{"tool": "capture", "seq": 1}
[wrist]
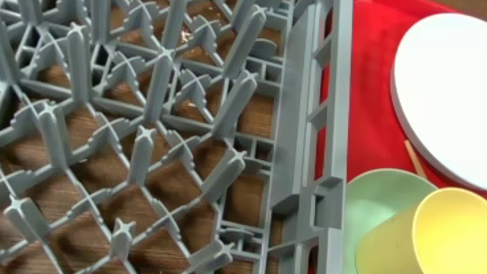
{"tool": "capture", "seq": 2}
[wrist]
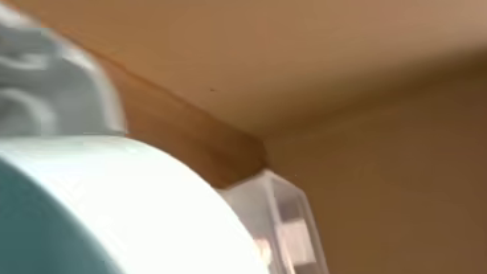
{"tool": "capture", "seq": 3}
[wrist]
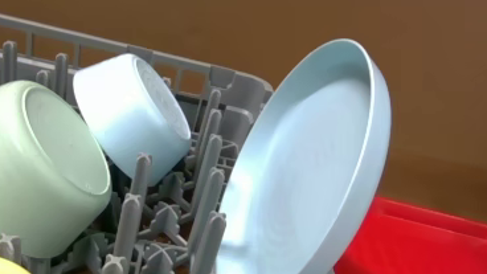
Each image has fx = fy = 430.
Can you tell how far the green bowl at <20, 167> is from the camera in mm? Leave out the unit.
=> 220
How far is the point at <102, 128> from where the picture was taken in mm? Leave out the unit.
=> 312
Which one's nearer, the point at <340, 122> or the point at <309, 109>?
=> point at <340, 122>
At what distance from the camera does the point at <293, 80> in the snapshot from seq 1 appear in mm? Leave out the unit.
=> 337
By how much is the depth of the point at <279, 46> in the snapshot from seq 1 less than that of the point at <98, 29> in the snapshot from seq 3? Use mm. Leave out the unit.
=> 188
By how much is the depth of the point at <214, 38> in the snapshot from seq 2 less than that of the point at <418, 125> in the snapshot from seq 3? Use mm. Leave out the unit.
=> 166
